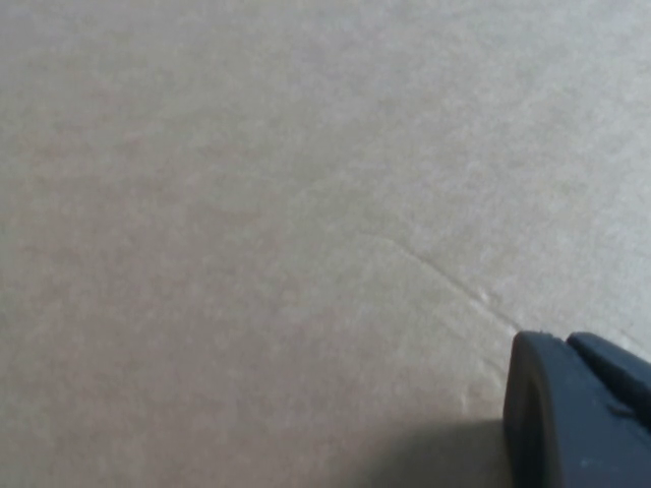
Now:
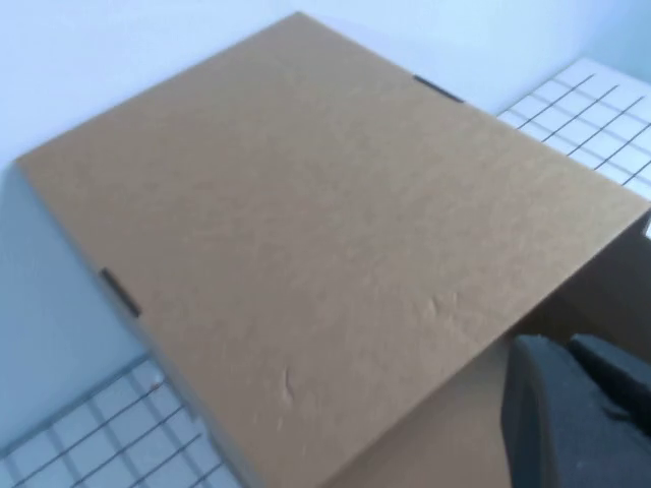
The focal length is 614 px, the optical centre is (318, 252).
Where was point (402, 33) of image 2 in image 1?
out of view
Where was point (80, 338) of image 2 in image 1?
out of view
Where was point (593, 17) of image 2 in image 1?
out of view
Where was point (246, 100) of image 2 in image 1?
out of view
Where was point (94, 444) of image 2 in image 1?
out of view
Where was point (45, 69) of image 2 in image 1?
out of view
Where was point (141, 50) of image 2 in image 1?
out of view
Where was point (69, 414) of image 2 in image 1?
out of view
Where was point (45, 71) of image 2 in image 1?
out of view
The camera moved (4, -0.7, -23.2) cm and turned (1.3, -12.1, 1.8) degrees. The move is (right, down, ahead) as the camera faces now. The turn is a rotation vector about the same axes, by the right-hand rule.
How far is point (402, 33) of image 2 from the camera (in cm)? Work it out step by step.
In image 1: out of view, so can't triangulate
Depth by eye ~ 68.8 cm
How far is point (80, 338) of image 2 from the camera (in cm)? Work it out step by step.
In image 1: out of view, so can't triangulate
Depth by eye ~ 61.1 cm
